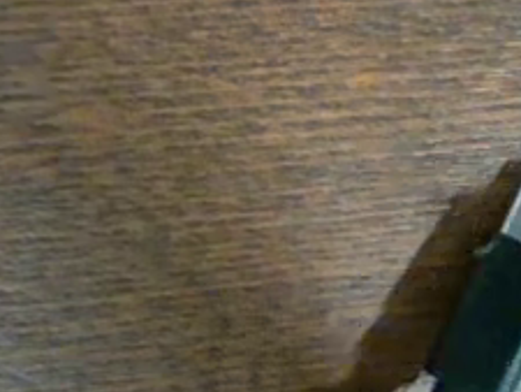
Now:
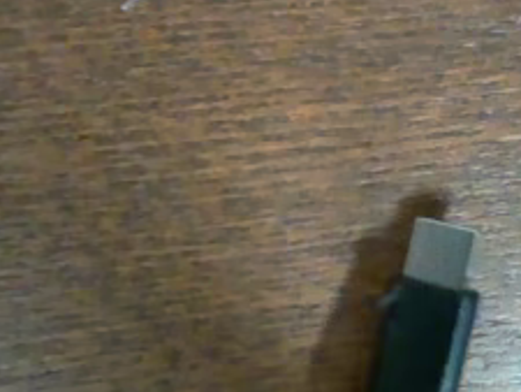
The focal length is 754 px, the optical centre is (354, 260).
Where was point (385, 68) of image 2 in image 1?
[447, 38]
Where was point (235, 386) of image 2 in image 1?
[283, 355]
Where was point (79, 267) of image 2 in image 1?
[133, 231]
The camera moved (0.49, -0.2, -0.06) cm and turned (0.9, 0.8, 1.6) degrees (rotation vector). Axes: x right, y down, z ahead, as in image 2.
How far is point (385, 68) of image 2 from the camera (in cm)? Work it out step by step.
In image 1: (447, 38)
Lens distortion: small
Without the rotation = (447, 38) rotated by (-0.9, -0.8, -1.6) degrees = (430, 49)
Shift in x = 430 − 385 = 45 px
Pixels from centre = 430 − 354 = 76 px
Depth = (focal length × move right − pixels from centre × move ahead) / shift = (754 × 0.49 − 76 × (-0.06)) / 45 = (369.46 − (-4.56)) / 45 = 374.02 / 45 = 8.3 cm
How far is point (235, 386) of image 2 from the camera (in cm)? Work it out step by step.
In image 1: (283, 355)
Lens distortion: small
Without the rotation = (283, 355) rotated by (-0.9, -0.8, -1.6) degrees = (275, 369)
Shift in x = 275 − 235 = 40 px
Pixels from centre = 275 − 354 = -79 px
Depth = (focal length × move right − pixels from centre × move ahead) / shift = (754 × 0.49 − (-79) × (-0.06)) / 40 = (369.46 − 4.74) / 40 = 364.72 / 40 = 9.1 cm
